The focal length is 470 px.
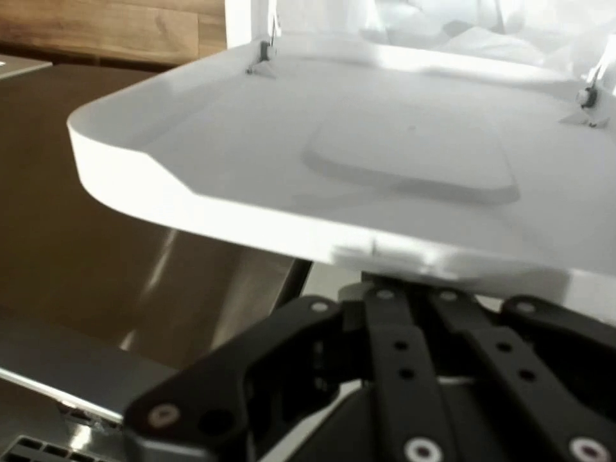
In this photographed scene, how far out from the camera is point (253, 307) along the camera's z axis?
0.35m

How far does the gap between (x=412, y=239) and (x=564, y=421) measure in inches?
2.88

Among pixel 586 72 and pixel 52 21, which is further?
pixel 52 21

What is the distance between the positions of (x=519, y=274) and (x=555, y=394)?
0.06 metres

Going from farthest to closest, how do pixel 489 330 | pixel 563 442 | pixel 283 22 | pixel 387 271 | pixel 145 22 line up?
pixel 145 22 → pixel 283 22 → pixel 387 271 → pixel 489 330 → pixel 563 442

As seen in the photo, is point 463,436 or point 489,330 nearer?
point 463,436

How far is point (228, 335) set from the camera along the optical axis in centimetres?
32.6

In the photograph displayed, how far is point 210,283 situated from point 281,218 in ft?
0.78

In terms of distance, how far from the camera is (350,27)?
16.00 inches

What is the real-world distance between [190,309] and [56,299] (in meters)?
0.10

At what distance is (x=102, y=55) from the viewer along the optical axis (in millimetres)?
1037

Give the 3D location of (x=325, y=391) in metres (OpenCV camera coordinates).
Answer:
(0.005, 0.042, 0.124)

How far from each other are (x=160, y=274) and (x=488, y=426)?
331 millimetres

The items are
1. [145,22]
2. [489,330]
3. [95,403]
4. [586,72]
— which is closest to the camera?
[489,330]

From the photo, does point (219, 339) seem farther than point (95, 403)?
Yes

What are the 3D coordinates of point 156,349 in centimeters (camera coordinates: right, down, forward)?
(-10.0, 7.9, 31.3)

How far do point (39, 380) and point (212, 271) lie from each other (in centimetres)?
16.7

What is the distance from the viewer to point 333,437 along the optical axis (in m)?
0.08

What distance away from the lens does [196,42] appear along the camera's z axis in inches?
38.43

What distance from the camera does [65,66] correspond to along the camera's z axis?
91.2 cm

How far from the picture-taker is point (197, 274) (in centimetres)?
38.1

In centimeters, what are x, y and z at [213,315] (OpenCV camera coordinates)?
(-6.9, 6.1, 34.2)

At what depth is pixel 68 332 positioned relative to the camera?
0.852ft
